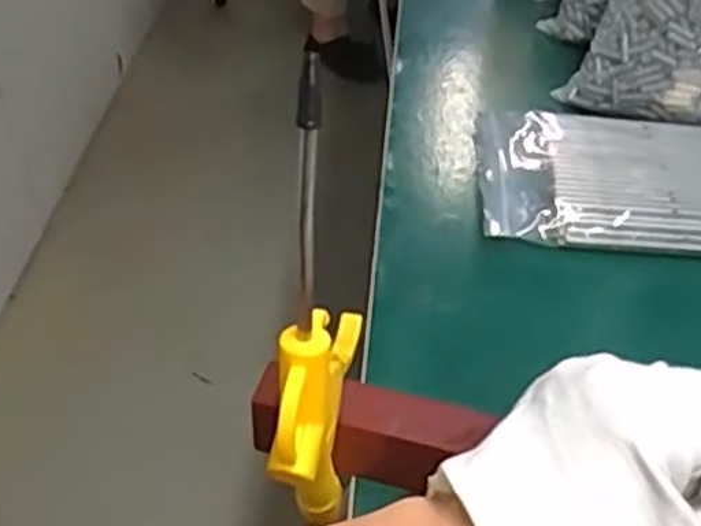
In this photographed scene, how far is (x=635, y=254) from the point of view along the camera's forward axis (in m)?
0.55

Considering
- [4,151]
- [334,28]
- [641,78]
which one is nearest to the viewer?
[641,78]

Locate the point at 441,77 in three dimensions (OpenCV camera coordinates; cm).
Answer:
(7.3, -14.8, 68.6)

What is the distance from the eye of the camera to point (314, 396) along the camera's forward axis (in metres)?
0.33

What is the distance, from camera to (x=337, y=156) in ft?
6.96

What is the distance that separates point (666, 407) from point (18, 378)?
150.7 cm

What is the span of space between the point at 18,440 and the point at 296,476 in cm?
137.8

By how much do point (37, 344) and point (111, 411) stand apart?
0.599 ft

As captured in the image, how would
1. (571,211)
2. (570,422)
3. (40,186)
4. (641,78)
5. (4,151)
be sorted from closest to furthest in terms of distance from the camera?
(570,422), (571,211), (641,78), (4,151), (40,186)

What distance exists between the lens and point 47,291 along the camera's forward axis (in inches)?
64.44

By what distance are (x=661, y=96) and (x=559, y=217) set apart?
0.505ft

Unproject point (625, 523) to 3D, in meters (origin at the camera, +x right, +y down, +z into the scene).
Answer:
(0.077, 0.074, 0.242)

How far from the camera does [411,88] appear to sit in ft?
2.27

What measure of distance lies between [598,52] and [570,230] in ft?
0.58

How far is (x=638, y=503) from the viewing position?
0.792 ft

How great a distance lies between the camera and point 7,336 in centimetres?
157.0

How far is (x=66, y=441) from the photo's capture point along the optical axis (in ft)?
5.18

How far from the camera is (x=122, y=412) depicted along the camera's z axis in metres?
1.61

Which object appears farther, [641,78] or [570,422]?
[641,78]

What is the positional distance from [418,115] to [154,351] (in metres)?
1.11

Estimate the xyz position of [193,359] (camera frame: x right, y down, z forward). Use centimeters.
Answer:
(-30.1, 18.5, 165.8)

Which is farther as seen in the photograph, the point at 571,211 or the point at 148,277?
the point at 148,277

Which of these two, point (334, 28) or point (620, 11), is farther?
point (334, 28)
